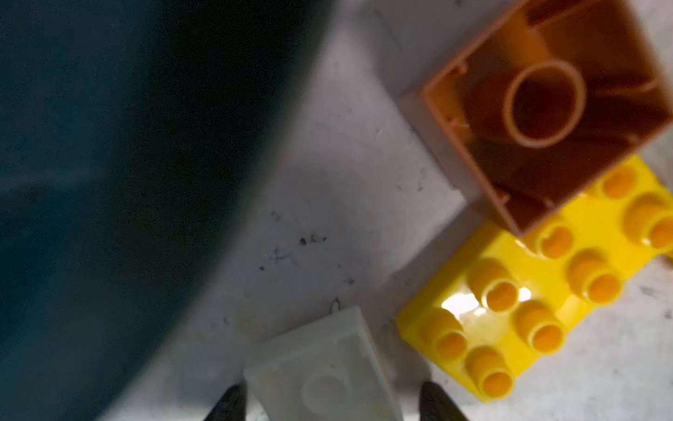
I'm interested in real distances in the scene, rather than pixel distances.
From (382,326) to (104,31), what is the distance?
0.312ft

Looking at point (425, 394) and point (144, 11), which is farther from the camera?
point (425, 394)

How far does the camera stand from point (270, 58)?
7.0 centimetres

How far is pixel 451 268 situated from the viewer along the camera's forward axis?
0.082 m

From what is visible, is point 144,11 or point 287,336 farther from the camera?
point 287,336

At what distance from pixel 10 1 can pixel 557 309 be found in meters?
0.142

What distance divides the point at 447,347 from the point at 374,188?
4.2 centimetres

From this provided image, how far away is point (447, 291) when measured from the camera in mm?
79

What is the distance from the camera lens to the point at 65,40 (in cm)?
6.8

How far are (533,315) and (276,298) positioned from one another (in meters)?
0.066

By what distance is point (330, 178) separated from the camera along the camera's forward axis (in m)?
0.079

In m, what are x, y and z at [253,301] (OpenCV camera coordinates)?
(-0.023, 0.024, 0.088)

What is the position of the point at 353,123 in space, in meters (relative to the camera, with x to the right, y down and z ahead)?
(0.004, -0.019, 0.075)

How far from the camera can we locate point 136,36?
6.8cm

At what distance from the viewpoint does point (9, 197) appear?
0.076 m

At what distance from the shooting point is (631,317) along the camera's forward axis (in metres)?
0.090

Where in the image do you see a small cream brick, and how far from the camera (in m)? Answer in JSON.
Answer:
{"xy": [327, 401], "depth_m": 0.084}
